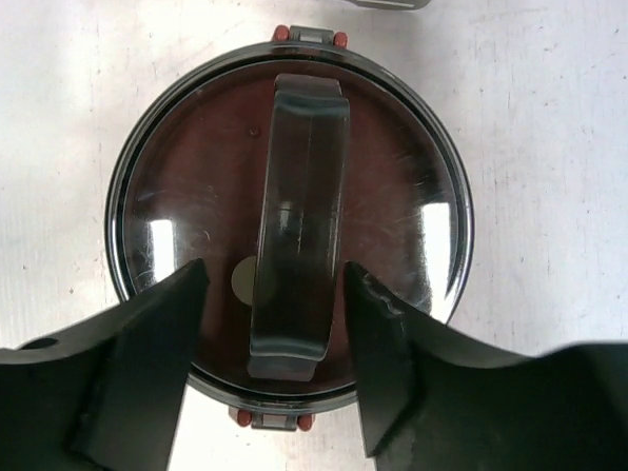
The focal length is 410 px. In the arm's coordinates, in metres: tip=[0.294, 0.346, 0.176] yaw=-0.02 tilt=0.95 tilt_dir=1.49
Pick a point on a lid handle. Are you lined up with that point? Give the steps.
Lid handle: at (298, 238)
Going straight down, the gripper lands at: (273, 270)
Gap right in the picture ≈ 0.006 m
Gap up in the picture ≈ 0.010 m
Picture right, in the arm's axes = (cos(yaw), sin(yaw)) = (cos(-0.02), sin(-0.02)) = (1.000, -0.020)
Picture up, in the arm's axes = (-sin(yaw), cos(yaw)) = (0.020, 1.000)
Move = gap right × picture right + gap up × picture up = 0.006 × (1.000, -0.020) + 0.010 × (0.020, 1.000) = (0.006, 0.010) m
Target = tip + move = (0.294, 0.346) + (0.006, 0.010) = (0.300, 0.356) m
Length of the move = √(0.006² + 0.010²) = 0.012 m
Lined up (within 0.02 m)? 0.012 < 0.02, so yes
